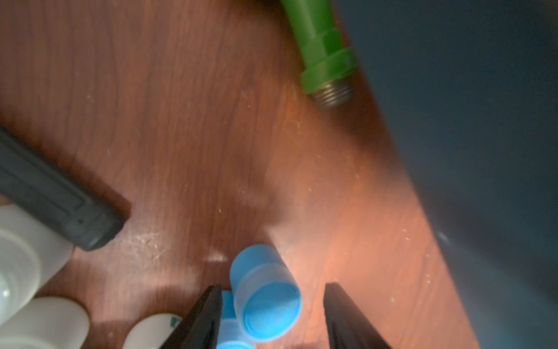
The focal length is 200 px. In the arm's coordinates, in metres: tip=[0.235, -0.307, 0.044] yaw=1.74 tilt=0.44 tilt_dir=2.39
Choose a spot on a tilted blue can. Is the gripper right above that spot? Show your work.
Tilted blue can: pixel (265, 299)
Going straight down, the gripper lands at: (275, 290)
Error right in the image ≈ -0.004 m
Error up in the image ≈ -0.002 m
Image right, in the arm's axes = (cos(yaw), sin(yaw)) = (cos(1.74), sin(1.74)) = (-0.168, 0.986)
Image up, in the arm's axes = (-sin(yaw), cos(yaw)) = (-0.986, -0.168)
Move = error right × image right + error up × image up = -0.004 × (-0.168, 0.986) + (-0.002) × (-0.986, -0.168) = (0.003, -0.004) m
New position = tip + move = (0.235, -0.307) + (0.003, -0.004) = (0.238, -0.311) m
Distance to move = √(0.003² + (-0.004)²) = 0.005 m
Lined up (within 0.02 m)? 0.005 < 0.02, so yes
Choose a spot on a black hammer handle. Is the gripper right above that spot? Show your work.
Black hammer handle: pixel (54, 199)
Going straight down, the gripper lands at: (275, 290)
Error right in the image ≈ -0.084 m
Error up in the image ≈ 0.046 m
Image right, in the arm's axes = (cos(yaw), sin(yaw)) = (cos(1.74), sin(1.74)) = (-0.168, 0.986)
Image up, in the arm's axes = (-sin(yaw), cos(yaw)) = (-0.986, -0.168)
Move = error right × image right + error up × image up = -0.084 × (-0.168, 0.986) + 0.046 × (-0.986, -0.168) = (-0.031, -0.091) m
New position = tip + move = (0.235, -0.307) + (-0.031, -0.091) = (0.204, -0.398) m
Distance to move = √((-0.031)² + (-0.091)²) = 0.096 m
Lined up (within 0.02 m)? 0.096 ≥ 0.02, so no
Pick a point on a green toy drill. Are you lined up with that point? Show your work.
Green toy drill: pixel (323, 54)
Going straight down, the gripper lands at: (275, 290)
Error right in the image ≈ 0.026 m
Error up in the image ≈ 0.102 m
Image right, in the arm's axes = (cos(yaw), sin(yaw)) = (cos(1.74), sin(1.74)) = (-0.168, 0.986)
Image up, in the arm's axes = (-sin(yaw), cos(yaw)) = (-0.986, -0.168)
Move = error right × image right + error up × image up = 0.026 × (-0.168, 0.986) + 0.102 × (-0.986, -0.168) = (-0.105, 0.009) m
New position = tip + move = (0.235, -0.307) + (-0.105, 0.009) = (0.130, -0.298) m
Distance to move = √((-0.105)² + 0.009²) = 0.105 m
Lined up (within 0.02 m)? 0.105 ≥ 0.02, so no
